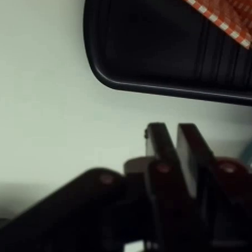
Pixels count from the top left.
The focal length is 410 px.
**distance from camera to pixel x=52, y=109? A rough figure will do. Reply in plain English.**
That's 47 cm.

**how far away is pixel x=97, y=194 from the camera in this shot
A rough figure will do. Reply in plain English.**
The depth is 11 cm.

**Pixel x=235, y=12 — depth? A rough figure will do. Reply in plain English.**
Looks like 36 cm.

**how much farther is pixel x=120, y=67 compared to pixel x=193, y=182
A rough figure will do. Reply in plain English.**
30 cm more distance.

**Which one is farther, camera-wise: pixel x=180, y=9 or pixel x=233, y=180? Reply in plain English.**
I'd go with pixel x=180, y=9.

